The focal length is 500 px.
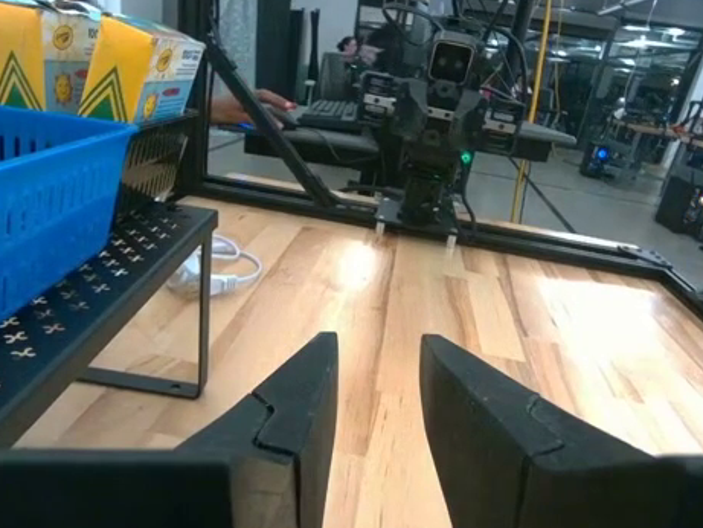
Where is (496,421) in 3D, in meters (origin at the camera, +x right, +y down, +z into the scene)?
(0.020, 0.021, 0.067)

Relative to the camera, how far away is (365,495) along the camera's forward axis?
0.292 metres

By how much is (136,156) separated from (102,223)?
4.4cm

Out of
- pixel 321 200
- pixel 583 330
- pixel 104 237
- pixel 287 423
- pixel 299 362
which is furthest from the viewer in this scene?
pixel 321 200

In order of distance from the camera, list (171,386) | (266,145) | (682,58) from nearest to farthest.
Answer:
(171,386) → (266,145) → (682,58)

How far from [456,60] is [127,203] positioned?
0.430m

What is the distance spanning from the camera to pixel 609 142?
16.286 feet

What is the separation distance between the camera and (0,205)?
13.8 centimetres

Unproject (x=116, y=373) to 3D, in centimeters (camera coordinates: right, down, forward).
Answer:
(-17.2, 8.0, 35.6)

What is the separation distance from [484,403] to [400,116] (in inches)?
20.28

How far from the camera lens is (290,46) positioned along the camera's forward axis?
574.4 cm

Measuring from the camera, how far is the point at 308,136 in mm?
1080

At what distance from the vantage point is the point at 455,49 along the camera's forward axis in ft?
1.818

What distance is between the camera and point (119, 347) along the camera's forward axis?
384 mm

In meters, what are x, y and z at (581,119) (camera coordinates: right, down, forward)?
(2.177, -1.366, 4.718)

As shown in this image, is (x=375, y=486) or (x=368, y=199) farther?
(x=368, y=199)

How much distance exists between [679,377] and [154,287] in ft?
1.608

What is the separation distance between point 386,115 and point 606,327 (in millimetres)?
346

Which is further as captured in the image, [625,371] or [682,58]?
[682,58]

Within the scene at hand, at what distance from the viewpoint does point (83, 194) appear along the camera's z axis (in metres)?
0.184

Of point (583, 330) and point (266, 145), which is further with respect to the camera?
point (266, 145)

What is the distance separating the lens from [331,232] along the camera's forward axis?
71.1cm

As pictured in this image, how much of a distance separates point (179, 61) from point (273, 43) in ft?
19.504
